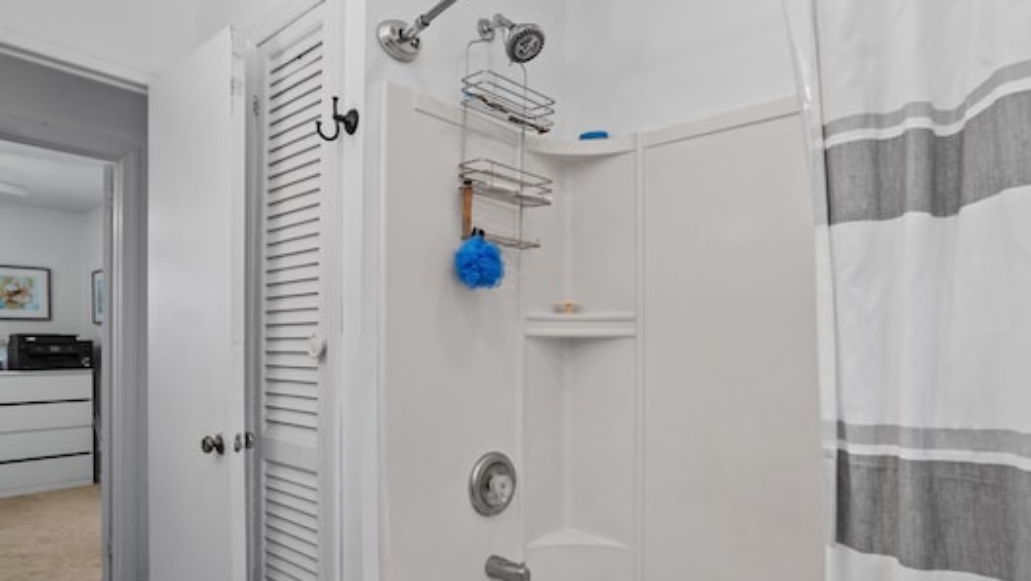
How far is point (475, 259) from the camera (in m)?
1.596
